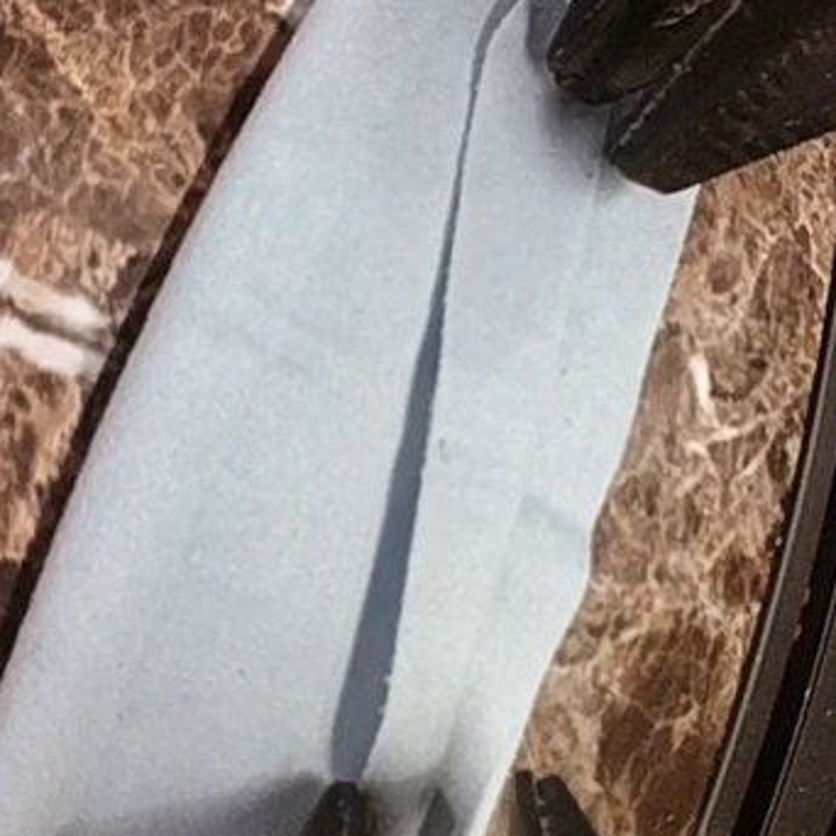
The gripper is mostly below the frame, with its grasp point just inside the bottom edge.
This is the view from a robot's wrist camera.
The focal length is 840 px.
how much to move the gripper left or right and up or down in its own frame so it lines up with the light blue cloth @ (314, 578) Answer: left by 16 mm, then up by 26 mm
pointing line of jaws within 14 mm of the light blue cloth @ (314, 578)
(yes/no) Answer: no
